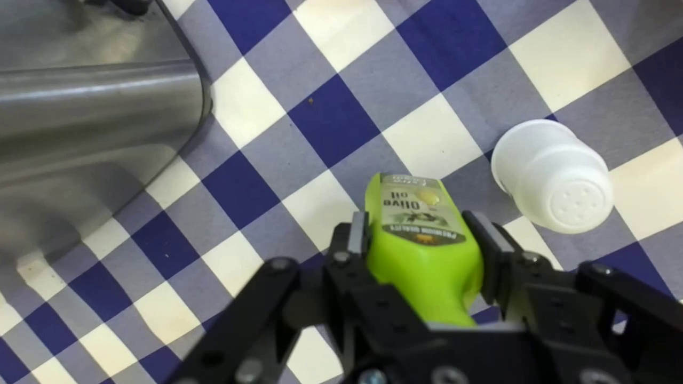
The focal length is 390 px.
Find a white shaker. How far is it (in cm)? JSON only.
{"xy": [555, 176], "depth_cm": 15.8}
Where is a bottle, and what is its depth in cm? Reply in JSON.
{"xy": [424, 261], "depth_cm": 13.4}
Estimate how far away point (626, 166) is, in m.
0.212
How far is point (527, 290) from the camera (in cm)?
10.8
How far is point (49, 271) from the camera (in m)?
0.333
